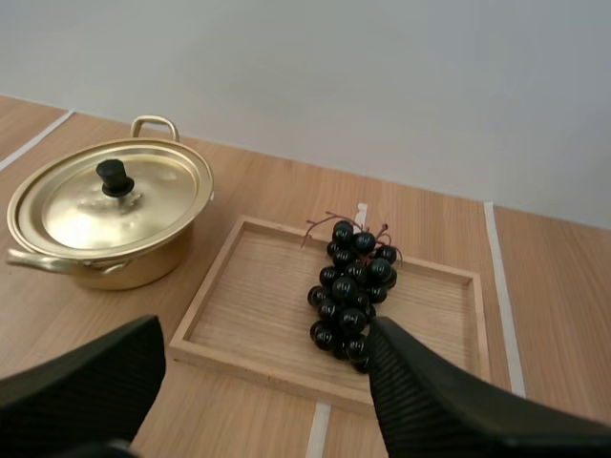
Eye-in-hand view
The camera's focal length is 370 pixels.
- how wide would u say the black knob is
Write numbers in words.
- Two centimetres.
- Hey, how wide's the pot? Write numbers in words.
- Seventeen centimetres.
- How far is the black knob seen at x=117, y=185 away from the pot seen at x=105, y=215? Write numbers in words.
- Three centimetres.
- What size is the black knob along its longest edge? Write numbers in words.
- Three centimetres.
